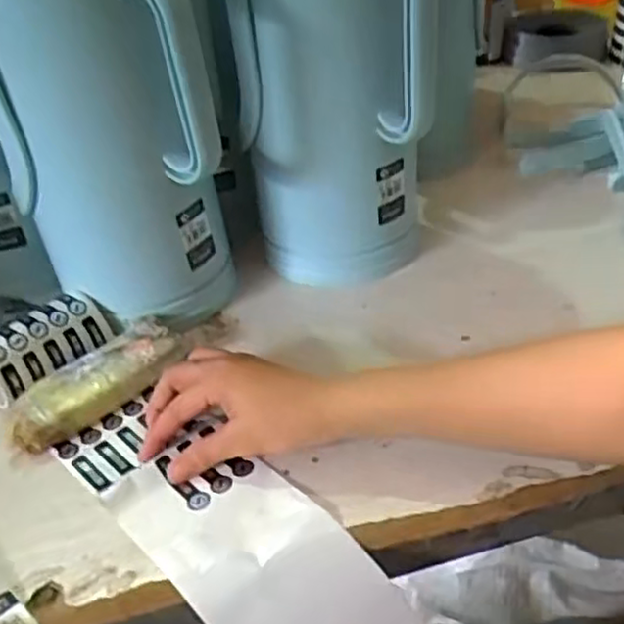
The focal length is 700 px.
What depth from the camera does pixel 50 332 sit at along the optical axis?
21.88 inches

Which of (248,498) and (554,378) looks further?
(248,498)

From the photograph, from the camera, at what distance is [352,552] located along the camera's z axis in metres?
0.428

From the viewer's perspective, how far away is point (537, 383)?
1.320 ft

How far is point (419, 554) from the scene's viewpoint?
44.6 cm

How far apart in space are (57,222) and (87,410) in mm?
151

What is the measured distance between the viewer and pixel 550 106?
0.941 m

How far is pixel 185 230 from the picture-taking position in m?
0.575

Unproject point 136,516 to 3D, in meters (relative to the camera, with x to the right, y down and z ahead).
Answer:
(-0.114, 0.134, 0.453)

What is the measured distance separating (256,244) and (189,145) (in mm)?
215

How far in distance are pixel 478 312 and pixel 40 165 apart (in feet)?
1.206

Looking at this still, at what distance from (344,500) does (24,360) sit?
26.9cm

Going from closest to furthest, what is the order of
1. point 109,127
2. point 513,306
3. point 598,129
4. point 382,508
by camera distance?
point 382,508 → point 109,127 → point 513,306 → point 598,129

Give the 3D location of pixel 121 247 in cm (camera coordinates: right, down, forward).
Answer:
(-15.3, -5.2, 56.7)

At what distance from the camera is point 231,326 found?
2.011 ft

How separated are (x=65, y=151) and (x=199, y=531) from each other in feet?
0.949

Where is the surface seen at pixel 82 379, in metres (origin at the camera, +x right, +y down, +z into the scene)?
(-0.174, 0.052, 0.534)

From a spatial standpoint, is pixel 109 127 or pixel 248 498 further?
pixel 109 127

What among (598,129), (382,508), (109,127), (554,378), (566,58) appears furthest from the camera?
(566,58)

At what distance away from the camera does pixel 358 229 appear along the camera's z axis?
2.022 feet

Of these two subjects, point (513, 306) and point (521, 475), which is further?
point (513, 306)

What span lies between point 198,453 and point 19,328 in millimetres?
188

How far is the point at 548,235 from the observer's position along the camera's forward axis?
68.2 cm
